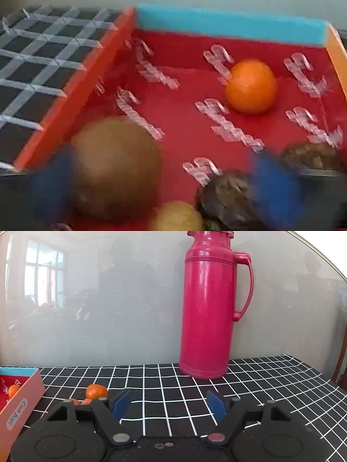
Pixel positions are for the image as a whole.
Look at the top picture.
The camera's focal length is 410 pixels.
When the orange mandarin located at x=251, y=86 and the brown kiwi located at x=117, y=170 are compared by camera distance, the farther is the orange mandarin.
